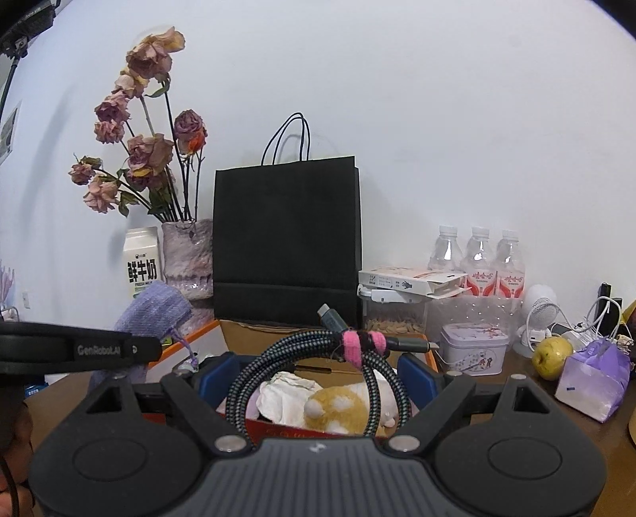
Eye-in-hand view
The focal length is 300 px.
true distance the point at x=142, y=110 to the point at x=520, y=262: 94.7 centimeters
the point at x=520, y=262 camera range: 44.3 centimeters
deeper object, the point at x=250, y=73 vs the point at x=462, y=112: the point at x=250, y=73
relative depth the point at x=142, y=110 wrt the point at x=209, y=382: 47.4 centimeters
the point at x=199, y=323 depth value: 53.3 centimeters
depth to the point at x=94, y=338: 11.8 centimeters
